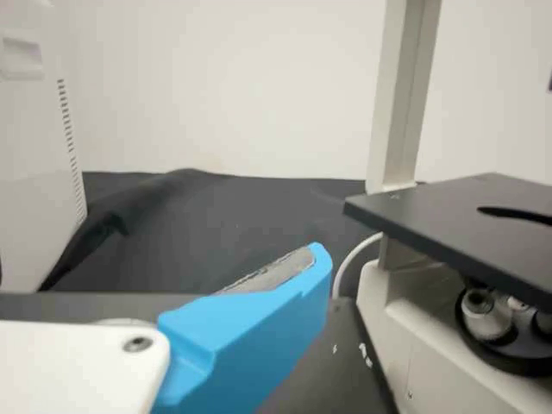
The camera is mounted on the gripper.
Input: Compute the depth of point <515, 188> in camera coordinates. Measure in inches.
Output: About 12 in.
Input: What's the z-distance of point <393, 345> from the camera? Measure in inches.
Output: About 12 in.
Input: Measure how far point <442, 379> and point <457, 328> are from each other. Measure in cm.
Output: About 4 cm.
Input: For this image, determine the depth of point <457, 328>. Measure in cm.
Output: About 29 cm.
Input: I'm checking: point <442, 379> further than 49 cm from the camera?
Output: No.
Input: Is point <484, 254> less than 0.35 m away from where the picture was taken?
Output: Yes.
